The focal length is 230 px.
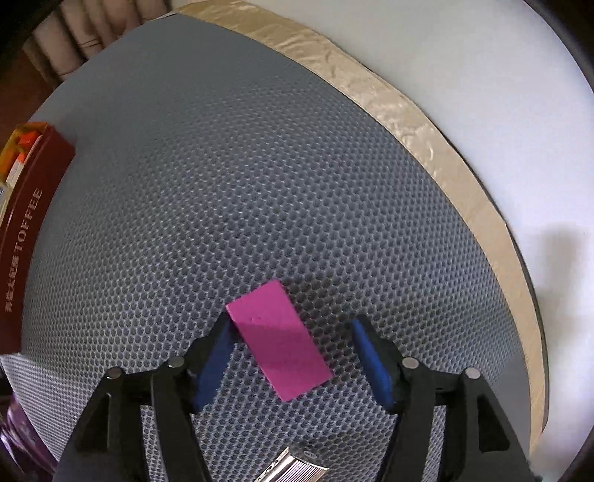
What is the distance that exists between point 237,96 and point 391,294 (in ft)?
0.597

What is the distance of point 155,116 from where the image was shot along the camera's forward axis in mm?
136

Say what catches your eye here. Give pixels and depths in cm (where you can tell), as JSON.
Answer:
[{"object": "magenta rectangular block", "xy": [279, 340], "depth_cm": 10.2}, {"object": "grey mesh mat", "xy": [222, 185]}, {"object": "dark red TOFFEE box", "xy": [26, 237]}]

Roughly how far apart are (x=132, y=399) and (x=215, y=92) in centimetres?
20.5

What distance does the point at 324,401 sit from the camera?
0.115 metres

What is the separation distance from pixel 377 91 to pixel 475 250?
0.530 ft

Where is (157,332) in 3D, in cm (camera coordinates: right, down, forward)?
(-8.1, 4.6, 11.3)

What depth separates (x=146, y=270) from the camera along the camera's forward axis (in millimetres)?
119

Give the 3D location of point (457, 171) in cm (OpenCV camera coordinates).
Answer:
(14.3, -7.2, 15.0)

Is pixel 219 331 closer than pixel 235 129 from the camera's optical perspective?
Yes

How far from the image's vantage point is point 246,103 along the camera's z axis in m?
0.142

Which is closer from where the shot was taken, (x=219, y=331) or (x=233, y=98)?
(x=219, y=331)

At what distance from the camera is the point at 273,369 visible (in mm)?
99

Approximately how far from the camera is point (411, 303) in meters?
0.128

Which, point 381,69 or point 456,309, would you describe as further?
point 381,69

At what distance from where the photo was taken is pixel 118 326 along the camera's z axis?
11.0 cm

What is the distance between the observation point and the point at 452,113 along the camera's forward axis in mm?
156

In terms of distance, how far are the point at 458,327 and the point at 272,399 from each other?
0.449 feet
